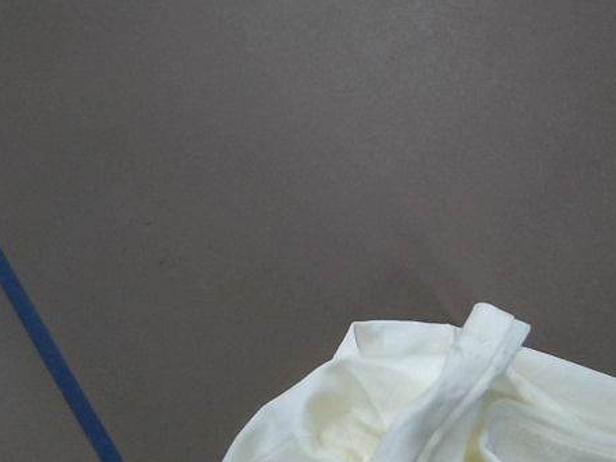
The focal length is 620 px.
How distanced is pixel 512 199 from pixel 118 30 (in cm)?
22.1

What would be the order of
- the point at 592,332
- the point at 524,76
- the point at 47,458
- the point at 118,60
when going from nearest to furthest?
the point at 592,332
the point at 524,76
the point at 47,458
the point at 118,60

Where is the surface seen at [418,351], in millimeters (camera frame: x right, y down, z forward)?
(49, 54, 276)

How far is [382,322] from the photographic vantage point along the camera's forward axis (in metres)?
0.28

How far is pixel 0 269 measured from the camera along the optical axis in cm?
33.5

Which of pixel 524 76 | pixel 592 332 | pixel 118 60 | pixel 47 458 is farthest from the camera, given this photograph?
pixel 118 60

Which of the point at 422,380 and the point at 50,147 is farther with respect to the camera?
the point at 50,147

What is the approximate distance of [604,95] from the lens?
279 mm

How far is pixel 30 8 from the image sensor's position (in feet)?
1.16

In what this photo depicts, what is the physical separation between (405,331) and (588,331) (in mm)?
79

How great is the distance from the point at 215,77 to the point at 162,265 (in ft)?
0.32

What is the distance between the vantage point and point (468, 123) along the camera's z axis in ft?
0.95

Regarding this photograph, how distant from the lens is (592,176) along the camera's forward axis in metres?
0.28

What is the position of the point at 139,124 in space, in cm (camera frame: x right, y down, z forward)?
(-8.6, -5.4, 32.9)

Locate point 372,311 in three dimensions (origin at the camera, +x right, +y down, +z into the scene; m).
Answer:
(0.030, 0.037, 0.288)

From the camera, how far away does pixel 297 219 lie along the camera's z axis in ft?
0.99

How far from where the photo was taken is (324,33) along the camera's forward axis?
31.4 cm

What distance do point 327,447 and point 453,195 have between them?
127 millimetres

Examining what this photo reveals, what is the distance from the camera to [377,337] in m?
0.28

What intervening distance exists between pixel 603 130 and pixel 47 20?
0.952 ft

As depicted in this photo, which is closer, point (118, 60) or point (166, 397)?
point (166, 397)

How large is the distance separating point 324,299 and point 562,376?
110mm

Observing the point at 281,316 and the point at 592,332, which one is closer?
the point at 592,332
